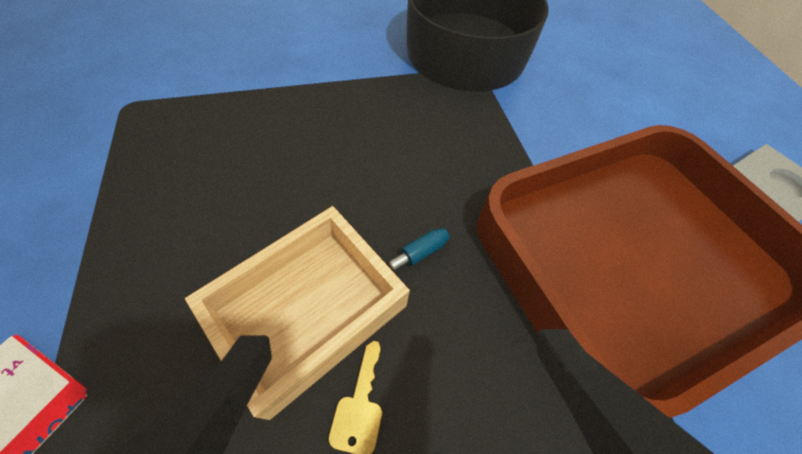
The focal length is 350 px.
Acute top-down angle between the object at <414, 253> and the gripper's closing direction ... 33 deg
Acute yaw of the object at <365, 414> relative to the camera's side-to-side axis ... 78 deg
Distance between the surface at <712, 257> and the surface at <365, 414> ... 9 in
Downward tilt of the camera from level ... 59 deg
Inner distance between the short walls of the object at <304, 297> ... 3 in
